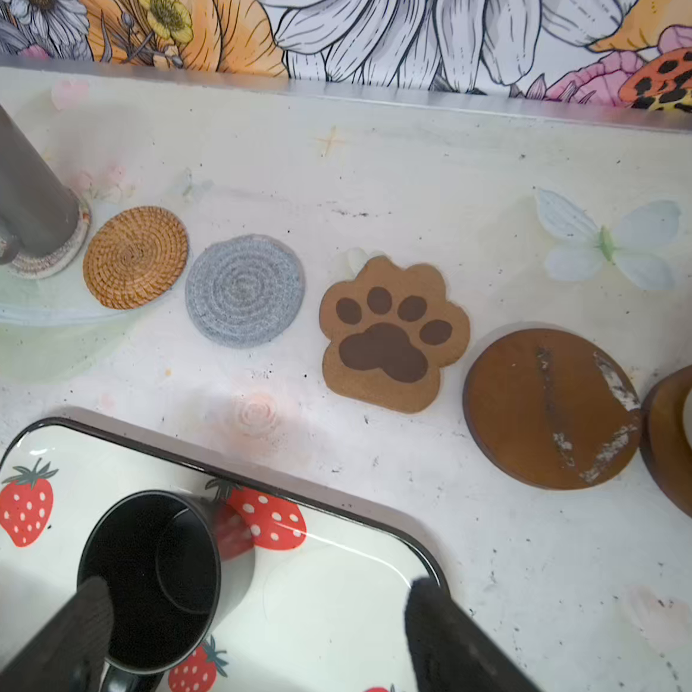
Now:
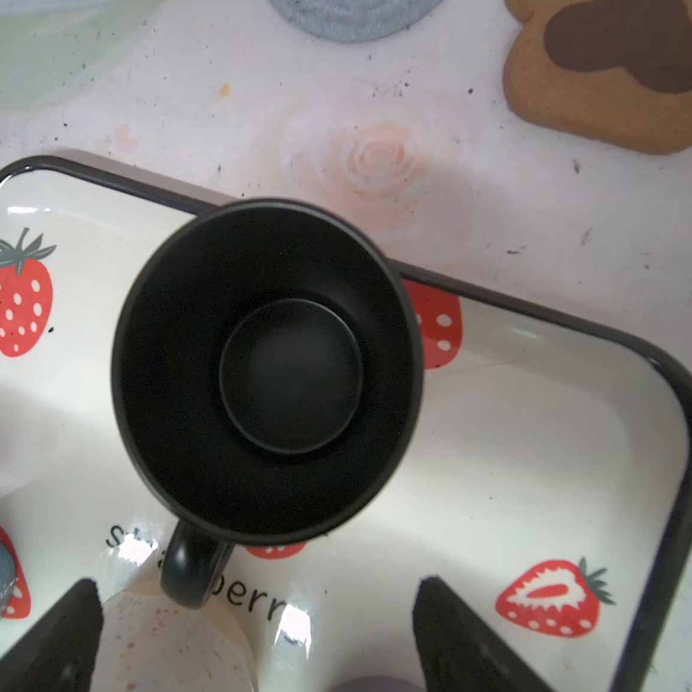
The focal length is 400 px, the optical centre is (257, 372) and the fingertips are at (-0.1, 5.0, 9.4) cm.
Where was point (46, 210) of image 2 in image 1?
[53, 449]
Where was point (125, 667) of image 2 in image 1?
out of view
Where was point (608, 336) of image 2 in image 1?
[387, 529]
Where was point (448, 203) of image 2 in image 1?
[296, 441]
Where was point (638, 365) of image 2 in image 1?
[403, 547]
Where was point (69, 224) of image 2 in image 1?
[67, 456]
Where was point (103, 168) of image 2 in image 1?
[91, 424]
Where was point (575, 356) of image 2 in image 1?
[370, 541]
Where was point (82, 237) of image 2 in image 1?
[74, 464]
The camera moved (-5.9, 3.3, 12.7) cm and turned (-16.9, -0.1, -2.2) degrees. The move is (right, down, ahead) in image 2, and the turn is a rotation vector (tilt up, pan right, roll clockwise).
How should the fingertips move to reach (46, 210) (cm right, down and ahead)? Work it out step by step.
Same point in image 1: (53, 449)
Lens distortion: small, but non-square pixels can throw off triangulation
Estimated depth ~ 21.5 cm
Right of the camera ~ -11.4 cm
Down from the camera ~ -8.2 cm
From the fingertips = (right, down, depth) - fingertips = (-11.4, -8.2, 21.5) - (-0.1, 5.0, 9.4) = (-11.3, -13.2, 12.1) cm
Would closing now pinch that exact spot? no
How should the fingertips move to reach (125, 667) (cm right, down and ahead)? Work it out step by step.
Same point in image 1: out of view, so can't triangulate
Estimated depth ~ 12.8 cm
Right of the camera ~ -4.2 cm
Down from the camera ~ 8.8 cm
From the fingertips = (right, down, depth) - fingertips = (-4.2, 8.8, 12.8) - (-0.1, 5.0, 9.4) = (-4.1, 3.8, 3.4) cm
Would closing now pinch that exact spot? no
